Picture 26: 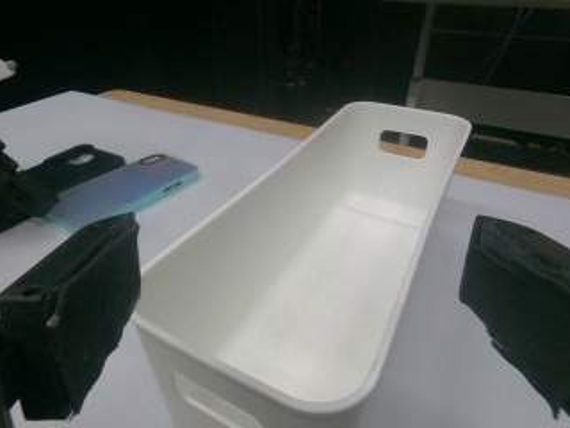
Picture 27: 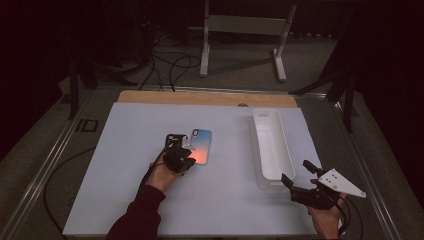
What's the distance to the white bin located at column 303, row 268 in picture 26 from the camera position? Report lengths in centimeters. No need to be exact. The camera is 30 centimetres from the white bin located at column 303, row 268 in picture 26.
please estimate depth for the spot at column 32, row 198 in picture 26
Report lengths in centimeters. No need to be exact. About 32 centimetres from the camera.
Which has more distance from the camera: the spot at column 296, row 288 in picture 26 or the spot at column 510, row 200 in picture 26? That would be the spot at column 510, row 200 in picture 26.
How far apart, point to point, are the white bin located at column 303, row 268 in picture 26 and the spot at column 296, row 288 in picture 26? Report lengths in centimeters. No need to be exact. Roughly 2 centimetres.
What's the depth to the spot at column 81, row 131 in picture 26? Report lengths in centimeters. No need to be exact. I'd say 52 centimetres.
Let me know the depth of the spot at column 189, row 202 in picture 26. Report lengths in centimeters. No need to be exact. Around 38 centimetres.
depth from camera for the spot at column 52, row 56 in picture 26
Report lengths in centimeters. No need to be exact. The camera is 126 centimetres from the spot at column 52, row 56 in picture 26.
